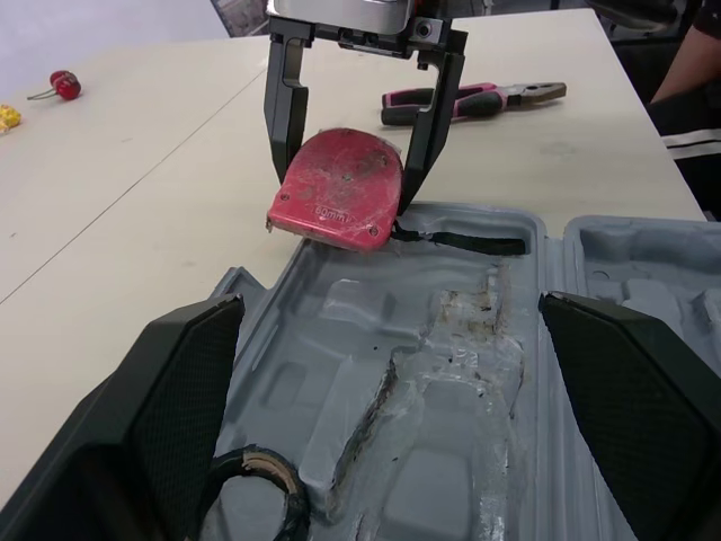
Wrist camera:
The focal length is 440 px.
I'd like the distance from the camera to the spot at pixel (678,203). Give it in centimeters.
24.6 centimeters
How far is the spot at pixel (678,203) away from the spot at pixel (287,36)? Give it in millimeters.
228 millimeters
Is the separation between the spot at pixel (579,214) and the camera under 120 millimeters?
No
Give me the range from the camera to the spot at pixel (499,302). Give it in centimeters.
20.0 centimeters
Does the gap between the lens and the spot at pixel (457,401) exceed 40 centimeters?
No
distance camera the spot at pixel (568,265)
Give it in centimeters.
20.0 centimeters
